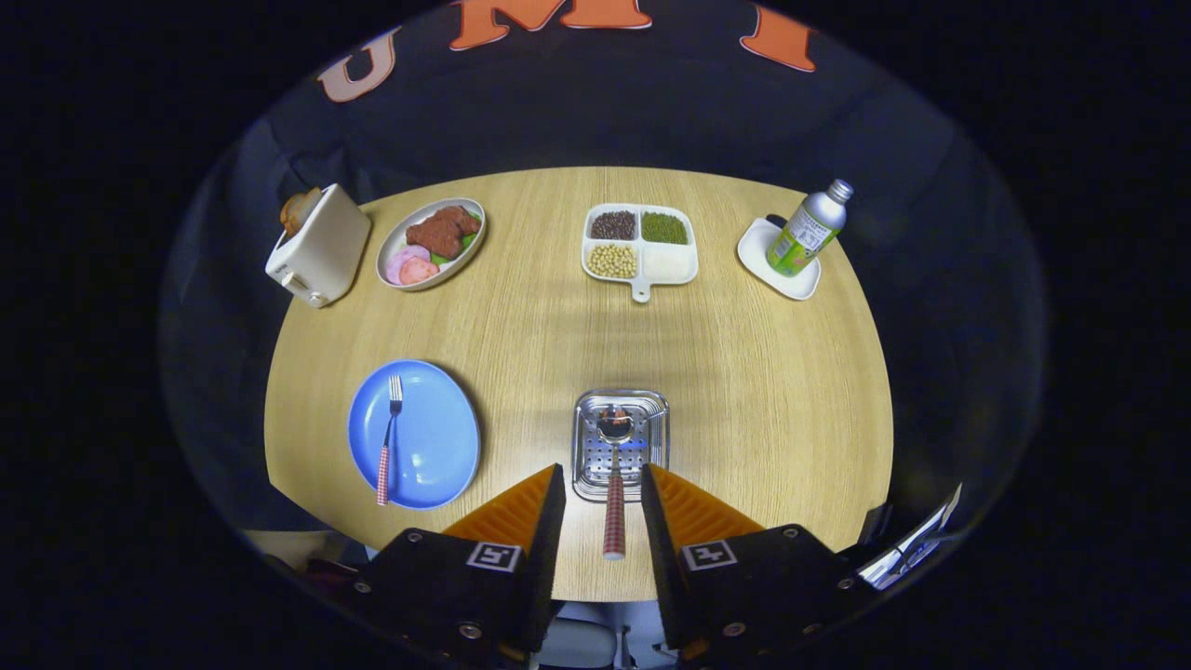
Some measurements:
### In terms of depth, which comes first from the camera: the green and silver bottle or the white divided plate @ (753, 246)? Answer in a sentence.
Of the green and silver bottle and the white divided plate @ (753, 246), the one in front from the camera's view is the green and silver bottle.

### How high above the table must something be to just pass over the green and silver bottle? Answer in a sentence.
The top of the green and silver bottle is 171 mm above the table.

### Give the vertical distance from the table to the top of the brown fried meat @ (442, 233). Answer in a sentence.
The top of the brown fried meat @ (442, 233) is 37 mm above the table.

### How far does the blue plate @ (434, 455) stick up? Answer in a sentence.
The blue plate @ (434, 455) stands 23 mm high.

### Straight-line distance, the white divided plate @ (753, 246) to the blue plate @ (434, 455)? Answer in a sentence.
The distance of the white divided plate @ (753, 246) from the blue plate @ (434, 455) is about 533 mm.

